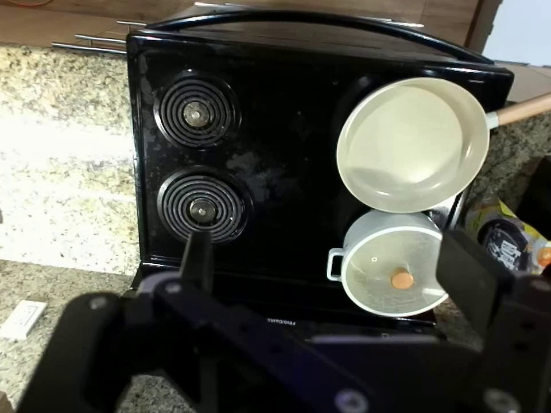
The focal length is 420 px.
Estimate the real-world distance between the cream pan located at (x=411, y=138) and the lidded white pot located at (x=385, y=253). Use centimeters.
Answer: approximately 24.5 centimeters
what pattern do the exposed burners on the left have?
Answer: concentric coiled rings
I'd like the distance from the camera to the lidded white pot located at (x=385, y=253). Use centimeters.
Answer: approximately 91.2 centimeters
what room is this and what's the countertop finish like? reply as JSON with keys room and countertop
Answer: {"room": "kitchen", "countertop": "speckled, granite-look"}
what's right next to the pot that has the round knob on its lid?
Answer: A cream frying pan is right next to the pot.
